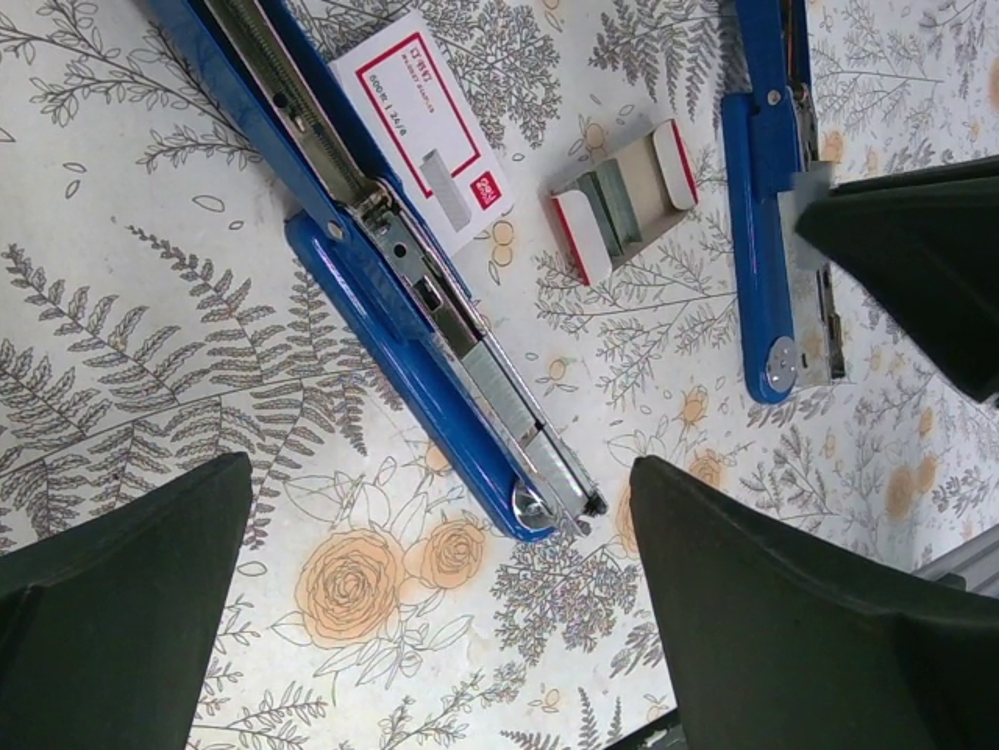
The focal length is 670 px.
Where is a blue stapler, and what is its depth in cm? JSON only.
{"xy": [362, 242], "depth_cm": 18.6}
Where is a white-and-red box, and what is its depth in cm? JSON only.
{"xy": [400, 85], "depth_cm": 20.2}
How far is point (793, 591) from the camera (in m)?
0.080
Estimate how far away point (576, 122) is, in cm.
25.9
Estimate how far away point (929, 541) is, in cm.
48.8
